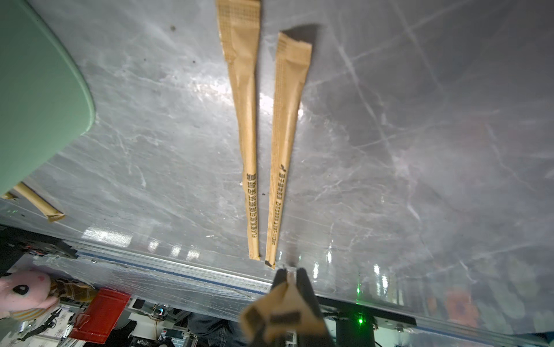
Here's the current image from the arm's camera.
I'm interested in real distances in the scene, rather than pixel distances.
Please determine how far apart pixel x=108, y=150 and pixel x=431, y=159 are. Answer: 20.4 cm.
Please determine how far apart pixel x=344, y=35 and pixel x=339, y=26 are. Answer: 0.3 cm.
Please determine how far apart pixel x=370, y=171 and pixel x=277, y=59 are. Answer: 7.6 cm.
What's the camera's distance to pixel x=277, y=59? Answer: 7.8 cm.
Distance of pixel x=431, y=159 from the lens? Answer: 10.1 cm.
